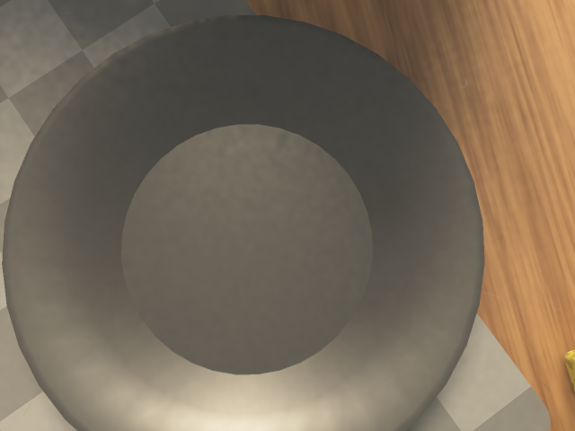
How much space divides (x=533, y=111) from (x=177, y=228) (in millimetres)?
144

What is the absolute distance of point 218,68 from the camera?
21.1cm

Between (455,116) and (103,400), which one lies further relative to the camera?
(455,116)

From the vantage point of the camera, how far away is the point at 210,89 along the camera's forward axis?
0.213 meters

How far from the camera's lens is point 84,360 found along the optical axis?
0.196m

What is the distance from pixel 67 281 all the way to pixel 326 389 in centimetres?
9.7

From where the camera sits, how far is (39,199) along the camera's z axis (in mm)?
200

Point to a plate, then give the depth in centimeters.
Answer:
[243, 237], 21.2 centimeters

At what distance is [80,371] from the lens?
0.194 meters

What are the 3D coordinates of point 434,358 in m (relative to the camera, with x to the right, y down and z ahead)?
(0.049, 0.048, 0.194)

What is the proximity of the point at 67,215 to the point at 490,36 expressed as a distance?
17.5cm

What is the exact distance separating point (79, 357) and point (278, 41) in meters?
0.130

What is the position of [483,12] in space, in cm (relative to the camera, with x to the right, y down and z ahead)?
(7.8, -8.1, 23.1)

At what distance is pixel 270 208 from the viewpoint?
0.214 m

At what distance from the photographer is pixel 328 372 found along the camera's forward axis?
20.3 cm

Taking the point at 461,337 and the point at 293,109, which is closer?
the point at 461,337

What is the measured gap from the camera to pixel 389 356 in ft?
0.653

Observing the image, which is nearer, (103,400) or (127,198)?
(103,400)
